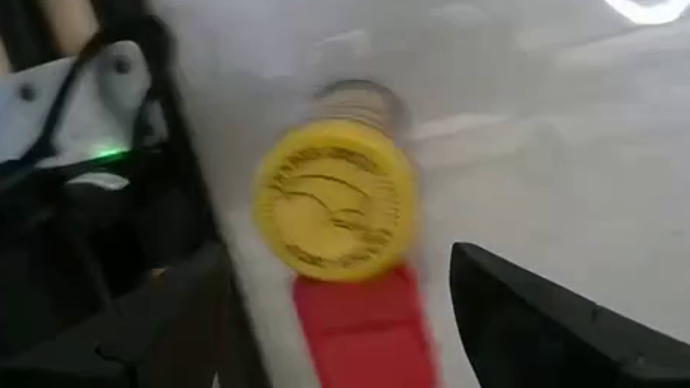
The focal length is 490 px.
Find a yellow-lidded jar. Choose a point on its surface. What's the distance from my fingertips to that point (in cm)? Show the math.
Where the fingertips would meet: pixel (346, 268), depth ~ 11.0 cm
Yellow-lidded jar: pixel (335, 184), depth ~ 15.7 cm
Ahead = object depth - fingertip depth = 15.7 - 11.0 = 4.7 cm
Right of the fingertips ~ 0.1 cm
Down from the fingertips ~ -1.8 cm
Straight-line distance = sqrt(ahead**2 + right**2 + down**2) = sqrt(4.7**2 + 0.1**2 + (-1.8)**2) = 5.0 cm
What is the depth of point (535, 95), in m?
0.219
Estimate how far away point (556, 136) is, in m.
0.223
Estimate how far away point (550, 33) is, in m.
0.210
